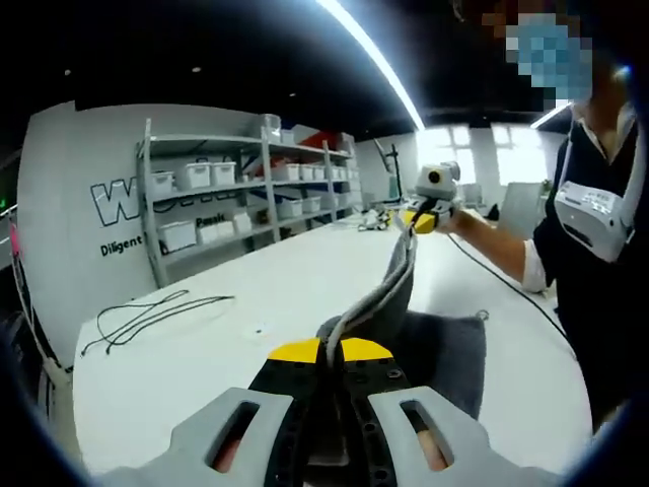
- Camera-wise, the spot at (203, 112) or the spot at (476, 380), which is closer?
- The spot at (476, 380).
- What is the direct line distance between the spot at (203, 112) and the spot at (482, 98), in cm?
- ~520 cm.
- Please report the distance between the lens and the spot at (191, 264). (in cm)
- ~218 cm.
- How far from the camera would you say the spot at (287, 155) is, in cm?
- ~355 cm.
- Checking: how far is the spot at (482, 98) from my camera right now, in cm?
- ~289 cm.
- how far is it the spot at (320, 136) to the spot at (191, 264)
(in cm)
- ~406 cm.
